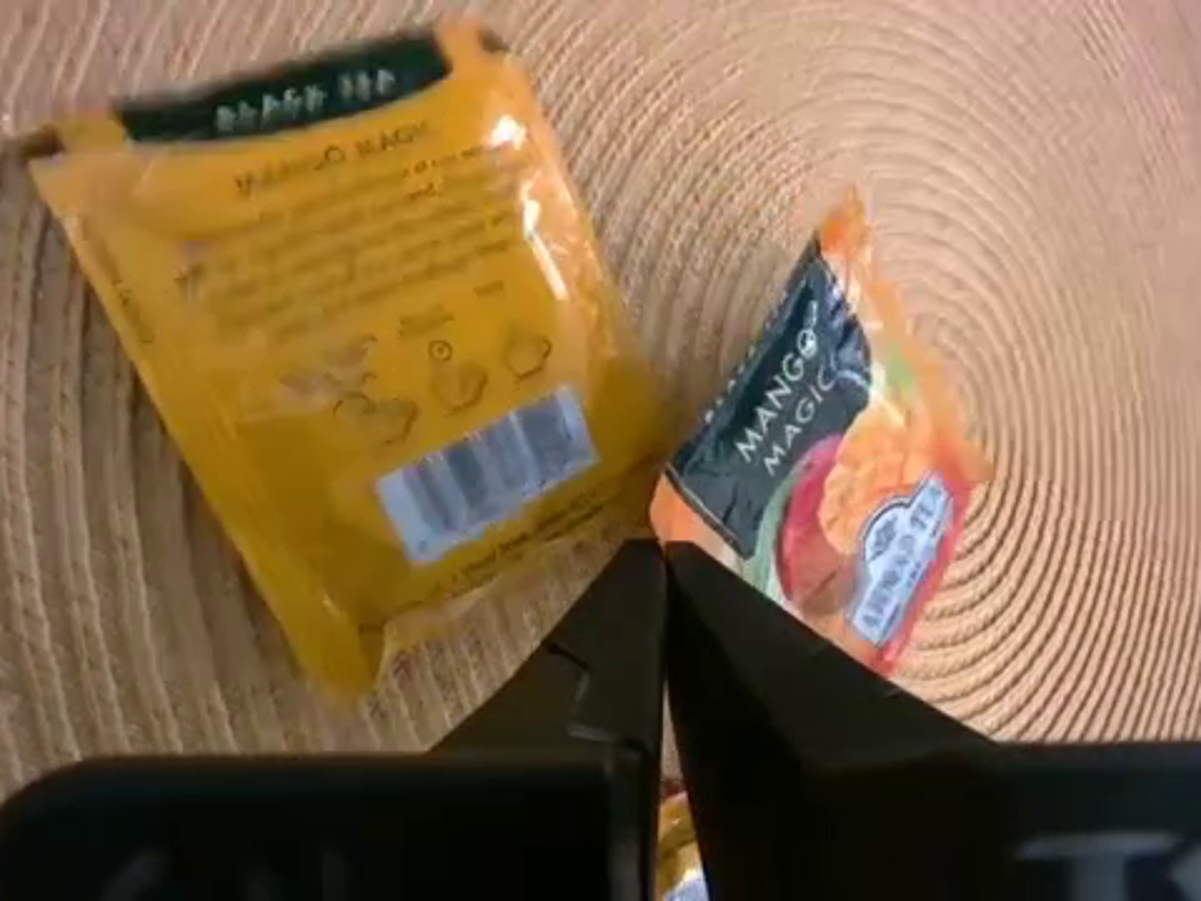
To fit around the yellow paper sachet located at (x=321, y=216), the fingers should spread 6.2 cm.
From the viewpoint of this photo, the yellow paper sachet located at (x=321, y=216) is 9.7 cm away.
